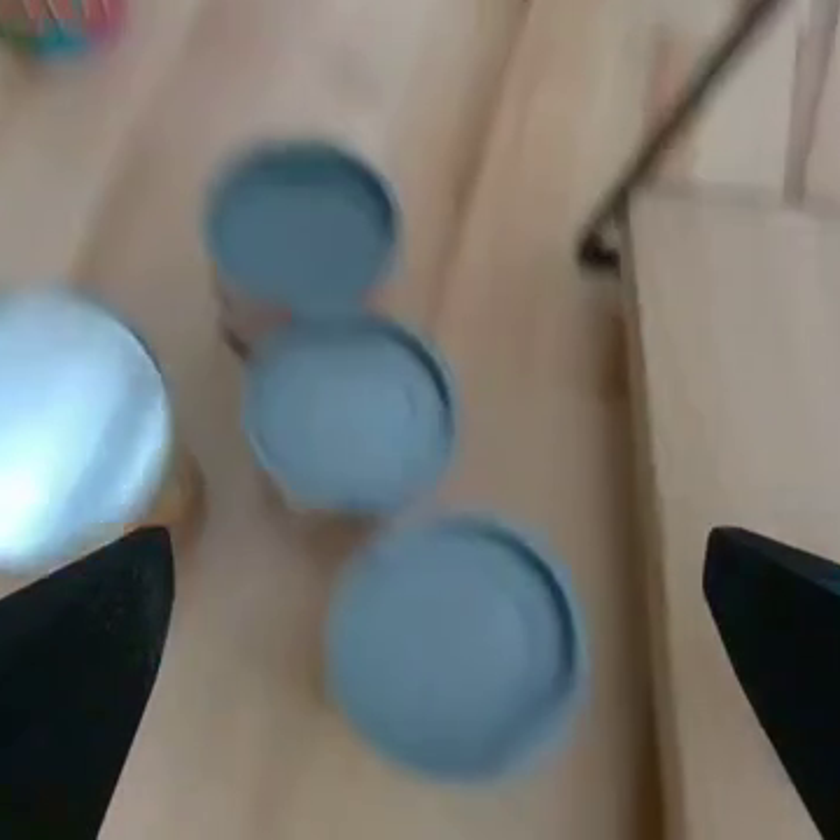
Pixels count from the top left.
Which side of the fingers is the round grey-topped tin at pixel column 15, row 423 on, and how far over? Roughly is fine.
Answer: Approximately 0.09 meters to the left.
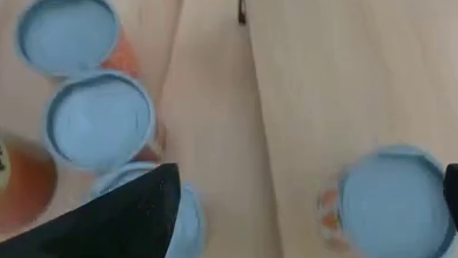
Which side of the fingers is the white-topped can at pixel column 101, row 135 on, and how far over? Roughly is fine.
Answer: Approximately 0.12 meters to the left.
